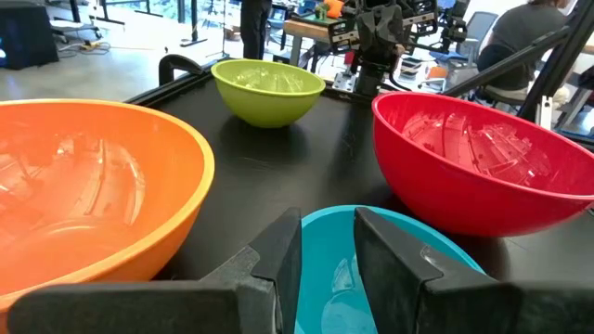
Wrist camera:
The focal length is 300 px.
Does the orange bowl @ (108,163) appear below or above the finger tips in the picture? Above.
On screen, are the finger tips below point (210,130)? Yes.
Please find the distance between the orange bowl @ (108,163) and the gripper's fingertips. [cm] 25.2 cm.
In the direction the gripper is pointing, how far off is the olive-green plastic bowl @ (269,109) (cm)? 36.7 cm.
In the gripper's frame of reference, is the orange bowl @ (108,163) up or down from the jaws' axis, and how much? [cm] 3.4 cm down.
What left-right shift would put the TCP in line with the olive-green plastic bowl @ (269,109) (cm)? 5.7 cm left.
